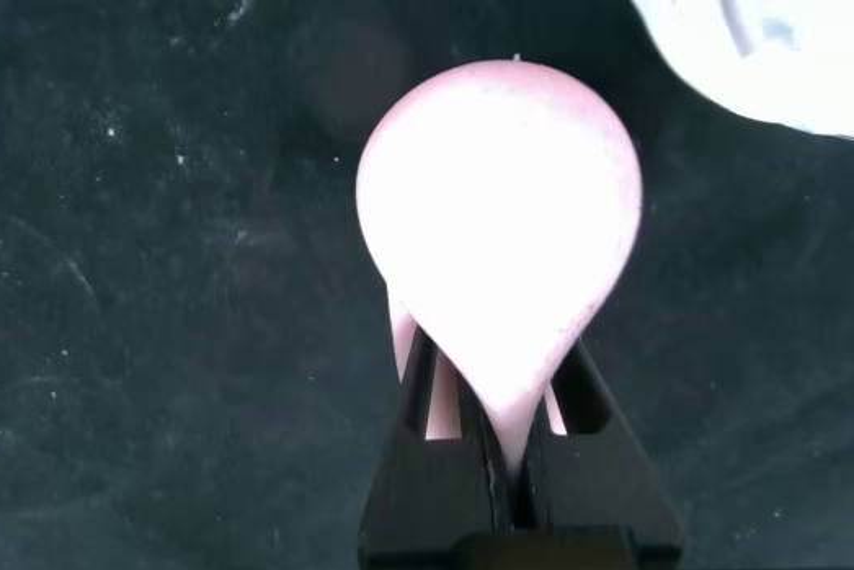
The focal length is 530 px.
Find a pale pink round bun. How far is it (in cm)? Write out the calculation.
Position in the image: (502, 178)
Endpoints: (420, 85), (587, 323)
Span in pixels = sqrt((587 - 420)^2 + (323 - 85)^2) = 291 px
Real span: about 4.9 cm
Depth = focal length * real span / span in pixels = 530 * 4.9 / 291 = 8.9 cm
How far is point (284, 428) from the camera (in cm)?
15.9
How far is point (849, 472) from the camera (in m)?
0.20
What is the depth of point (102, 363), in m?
0.14
